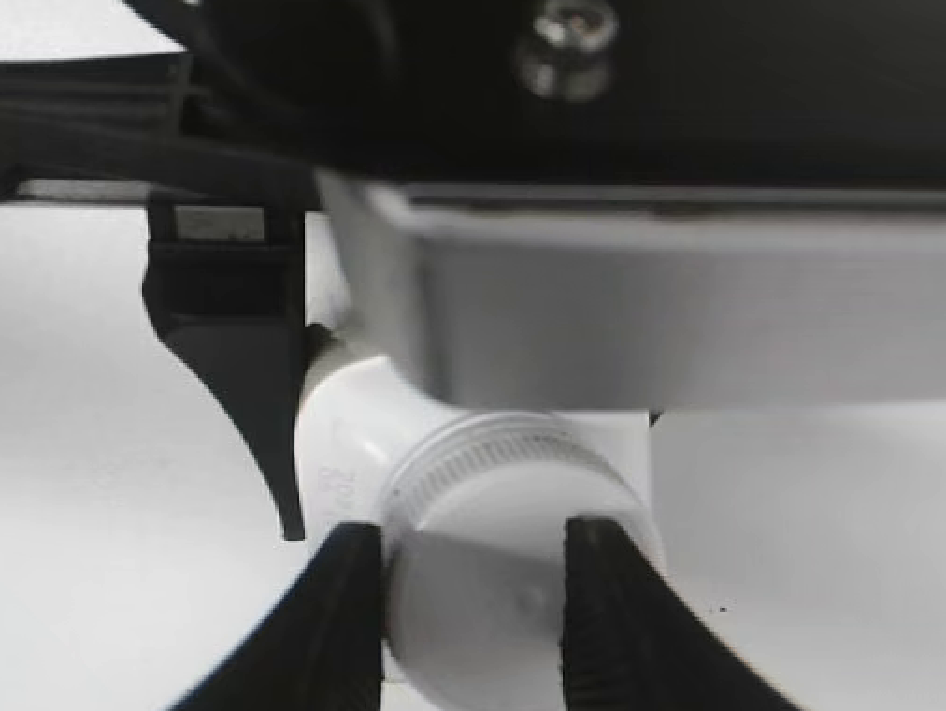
Project the fingertip-to-white ribbed cap at pixel (x=479, y=506) vector onto the approach axis: how long is it? No need to be exact. Tell me briefly. Answer: The white ribbed cap at pixel (x=479, y=506): 1 cm.
Gripper aimed at the white ribbed cap at pixel (x=479, y=506), within 2 cm? Answer: Yes
